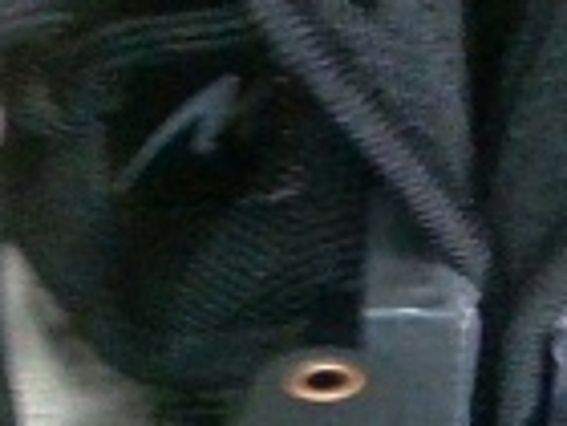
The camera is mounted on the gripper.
please estimate depth for the point at 407,241
(A) 0.086 metres (B) 0.148 metres (C) 0.254 metres
A
please estimate depth for the point at 532,196
(A) 0.086 metres (B) 0.048 metres
A
please estimate depth for the point at 330,192
(A) 0.054 metres (B) 0.093 metres
B
